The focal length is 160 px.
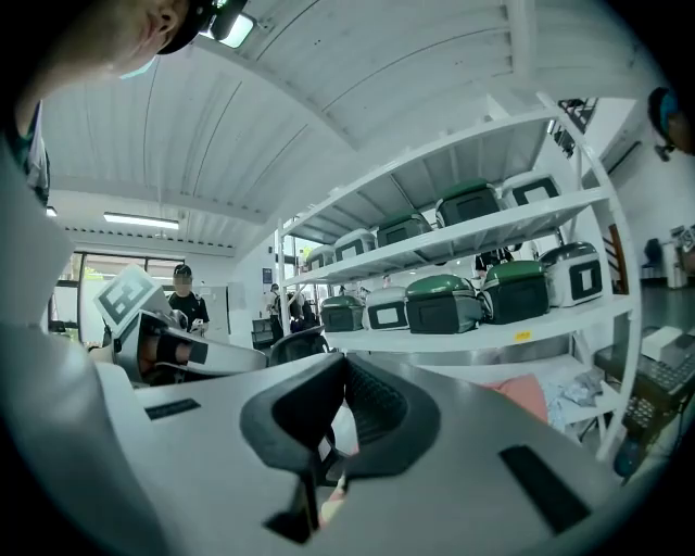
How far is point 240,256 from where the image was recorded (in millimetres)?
3493

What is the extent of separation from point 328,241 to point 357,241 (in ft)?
2.17

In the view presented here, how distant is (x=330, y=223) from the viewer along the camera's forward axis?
125.7cm

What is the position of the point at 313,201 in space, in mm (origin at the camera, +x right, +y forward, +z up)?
(-464, 2025, 977)

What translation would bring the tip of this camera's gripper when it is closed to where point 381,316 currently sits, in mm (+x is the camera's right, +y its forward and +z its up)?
(200, 826, -186)

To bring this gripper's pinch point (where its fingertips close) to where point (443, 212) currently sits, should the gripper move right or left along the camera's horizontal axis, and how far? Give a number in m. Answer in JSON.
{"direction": "right", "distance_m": 0.446}

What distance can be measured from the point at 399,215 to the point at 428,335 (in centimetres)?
63.3

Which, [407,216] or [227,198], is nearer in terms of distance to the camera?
[407,216]

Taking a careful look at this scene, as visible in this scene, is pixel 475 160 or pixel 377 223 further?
pixel 377 223

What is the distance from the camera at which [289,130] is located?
124.2cm

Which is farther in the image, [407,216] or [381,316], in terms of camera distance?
[381,316]

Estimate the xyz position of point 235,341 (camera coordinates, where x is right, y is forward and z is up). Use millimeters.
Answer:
(-2463, 3013, -1432)

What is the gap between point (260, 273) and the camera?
13.444ft

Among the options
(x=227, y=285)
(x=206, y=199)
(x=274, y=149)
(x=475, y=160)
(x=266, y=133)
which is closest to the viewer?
(x=475, y=160)

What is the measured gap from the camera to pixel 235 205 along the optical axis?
7.093ft

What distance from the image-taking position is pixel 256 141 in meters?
1.26

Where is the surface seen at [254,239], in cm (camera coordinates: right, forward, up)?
(-183.4, 291.6, 70.9)

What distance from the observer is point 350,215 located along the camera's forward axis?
3.893 ft

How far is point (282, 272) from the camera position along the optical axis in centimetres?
125.7

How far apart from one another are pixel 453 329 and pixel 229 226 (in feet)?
11.88

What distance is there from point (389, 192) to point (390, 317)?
769 mm

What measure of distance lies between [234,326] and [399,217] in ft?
12.66

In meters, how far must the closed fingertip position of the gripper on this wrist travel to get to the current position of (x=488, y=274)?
0.77

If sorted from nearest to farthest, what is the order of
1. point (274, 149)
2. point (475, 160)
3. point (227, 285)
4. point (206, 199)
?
point (475, 160), point (274, 149), point (206, 199), point (227, 285)

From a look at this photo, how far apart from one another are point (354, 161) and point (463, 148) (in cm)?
125.3

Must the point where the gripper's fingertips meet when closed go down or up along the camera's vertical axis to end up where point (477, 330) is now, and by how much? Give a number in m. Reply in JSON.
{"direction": "down", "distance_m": 0.166}

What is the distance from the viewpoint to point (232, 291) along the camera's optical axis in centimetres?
327.4
